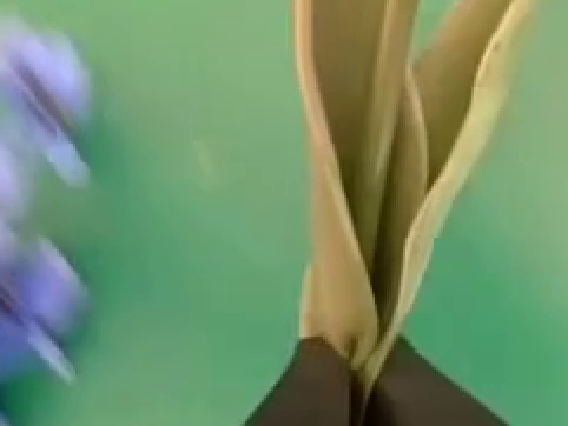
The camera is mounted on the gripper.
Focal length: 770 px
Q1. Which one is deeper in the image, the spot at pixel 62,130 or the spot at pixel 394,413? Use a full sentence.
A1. Of the spot at pixel 394,413 and the spot at pixel 62,130, the more remote from the camera is the spot at pixel 62,130.

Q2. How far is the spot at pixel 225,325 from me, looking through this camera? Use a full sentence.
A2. From the lens, the spot at pixel 225,325 is about 20cm away.

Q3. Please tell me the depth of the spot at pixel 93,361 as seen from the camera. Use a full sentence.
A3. In camera coordinates, the spot at pixel 93,361 has a depth of 20cm.

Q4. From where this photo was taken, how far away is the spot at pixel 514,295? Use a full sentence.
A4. Looking through the camera, the spot at pixel 514,295 is about 18cm away.

